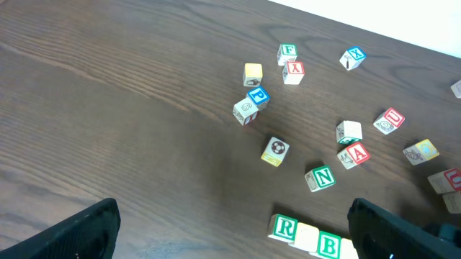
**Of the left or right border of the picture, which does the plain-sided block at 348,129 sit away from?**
left

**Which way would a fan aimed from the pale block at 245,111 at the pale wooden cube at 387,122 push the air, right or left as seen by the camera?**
right

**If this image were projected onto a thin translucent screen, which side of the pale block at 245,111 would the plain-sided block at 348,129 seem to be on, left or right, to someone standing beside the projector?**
right

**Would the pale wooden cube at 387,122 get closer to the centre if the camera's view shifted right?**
yes

